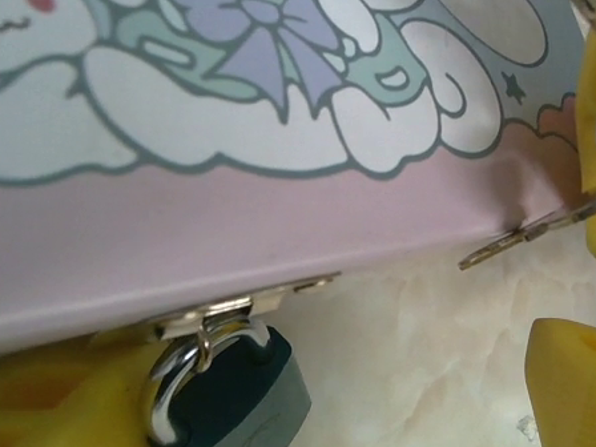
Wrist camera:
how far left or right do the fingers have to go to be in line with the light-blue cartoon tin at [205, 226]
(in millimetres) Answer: About 13 millimetres to the left, I think.
